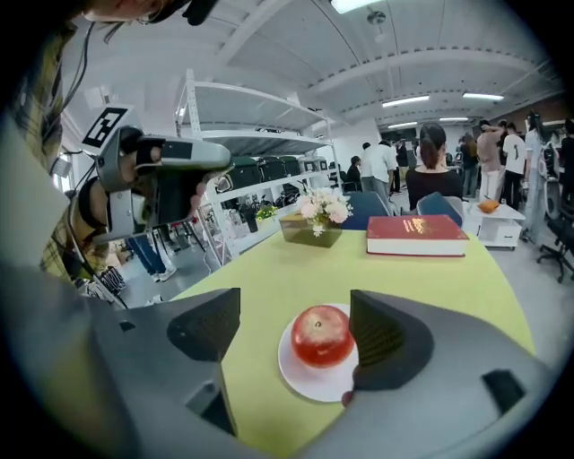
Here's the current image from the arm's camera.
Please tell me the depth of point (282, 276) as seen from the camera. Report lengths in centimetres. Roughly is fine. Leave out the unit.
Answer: 35
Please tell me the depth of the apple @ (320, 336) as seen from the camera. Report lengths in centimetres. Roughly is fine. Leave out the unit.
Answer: 12
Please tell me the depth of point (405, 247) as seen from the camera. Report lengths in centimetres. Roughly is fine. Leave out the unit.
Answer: 28
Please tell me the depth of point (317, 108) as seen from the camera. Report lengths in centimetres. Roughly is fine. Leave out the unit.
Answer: 259
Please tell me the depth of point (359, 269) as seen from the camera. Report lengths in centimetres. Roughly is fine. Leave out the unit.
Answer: 30
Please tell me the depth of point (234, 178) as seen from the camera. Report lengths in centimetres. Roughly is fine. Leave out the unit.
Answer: 91
